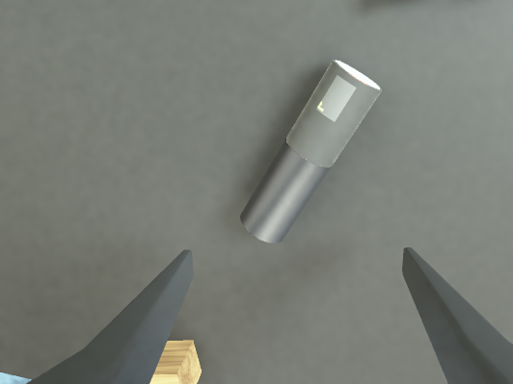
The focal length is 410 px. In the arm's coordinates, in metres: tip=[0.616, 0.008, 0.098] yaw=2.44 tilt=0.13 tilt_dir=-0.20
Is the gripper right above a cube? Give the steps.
Cube: at (176, 369)
Spot straight below the gripper: (305, 224)
Offset right in the image ~ -0.052 m
Offset up in the image ~ -0.062 m
Image right, in the arm's axes = (cos(yaw), sin(yaw)) = (cos(2.44), sin(2.44)) = (-0.764, 0.645)
Image up, in the arm's axes = (-sin(yaw), cos(yaw)) = (-0.645, -0.764)
Move = offset right * image right + offset up * image up = -0.052 * (-0.764, 0.645) + (-0.062) * (-0.645, -0.764) = (0.080, 0.014) m
New position = tip + move = (0.616, 0.008) + (0.080, 0.014) = (0.696, 0.022) m
Distance to move = sqrt(0.080**2 + 0.014**2) = 0.081 m
Lined up (within 0.02 m)? 0.081 >= 0.02, so no
